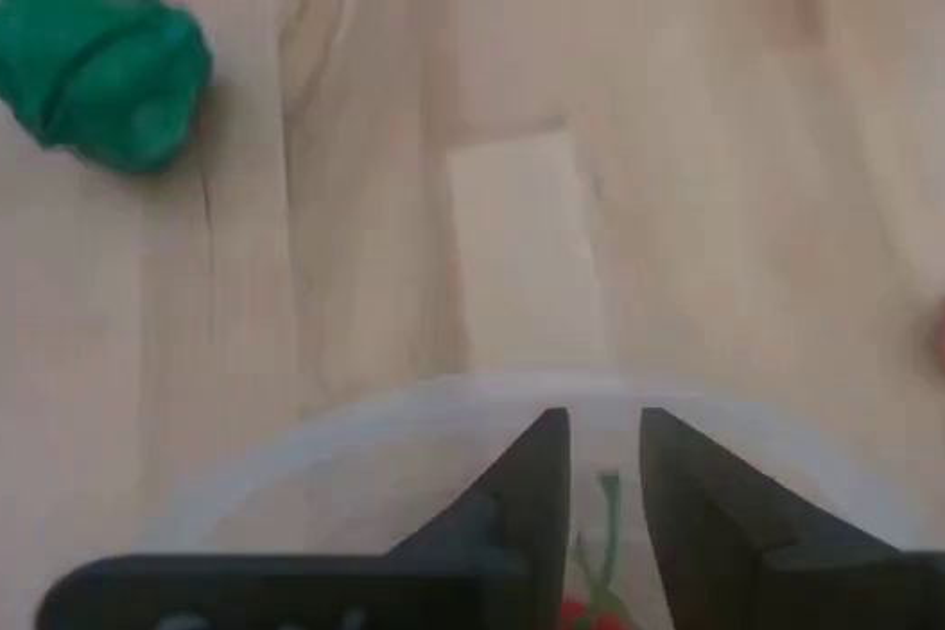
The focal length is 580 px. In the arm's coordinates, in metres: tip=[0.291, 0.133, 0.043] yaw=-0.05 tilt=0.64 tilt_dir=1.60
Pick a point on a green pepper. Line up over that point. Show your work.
Green pepper: at (95, 81)
Where the gripper would land: (603, 448)
Offset right in the image: about -0.136 m
Offset up in the image: about 0.094 m
Image right, in the arm's axes = (cos(yaw), sin(yaw)) = (cos(-0.05), sin(-0.05)) = (0.999, -0.050)
Image up, in the arm's axes = (-sin(yaw), cos(yaw)) = (0.050, 0.999)
Move = offset right * image right + offset up * image up = -0.136 * (0.999, -0.050) + 0.094 * (0.050, 0.999) = (-0.131, 0.101) m
Goal = tip + move = (0.291, 0.133) + (-0.131, 0.101) = (0.160, 0.234) m
Distance to move = sqrt((-0.131)^2 + 0.101^2) = 0.165 m
Lined up before moving (within 0.02 m)? 0.165 >= 0.02, so no
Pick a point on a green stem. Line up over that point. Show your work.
Green stem: at (610, 532)
Where the gripper would land: (603, 448)
Offset right in the image: about 0.001 m
Offset up in the image: about -0.022 m
Image right, in the arm's axes = (cos(yaw), sin(yaw)) = (cos(-0.05), sin(-0.05)) = (0.999, -0.050)
Image up, in the arm's axes = (-sin(yaw), cos(yaw)) = (0.050, 0.999)
Move = offset right * image right + offset up * image up = 0.001 * (0.999, -0.050) + (-0.022) * (0.050, 0.999) = (0.000, -0.022) m
Goal = tip + move = (0.291, 0.133) + (0.000, -0.022) = (0.291, 0.111) m
Distance to move = sqrt(0.000^2 + (-0.022)^2) = 0.022 m
Lined up before moving (within 0.02 m)? 0.022 >= 0.02, so no
